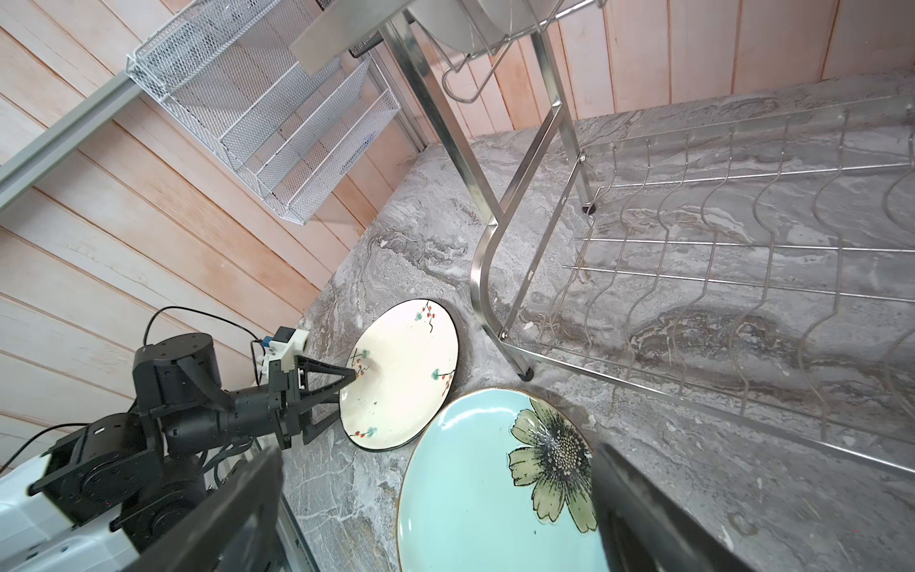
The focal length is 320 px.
remaining stroke from fingertips to the dish rack near [483, 277]:
19 cm
